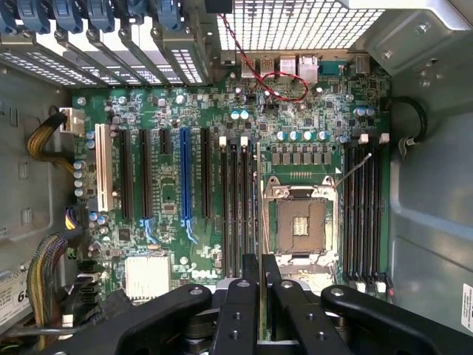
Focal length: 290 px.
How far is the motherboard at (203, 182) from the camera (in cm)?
29.7
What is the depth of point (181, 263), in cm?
30.3
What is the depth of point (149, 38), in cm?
18.9
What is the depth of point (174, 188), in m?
0.300
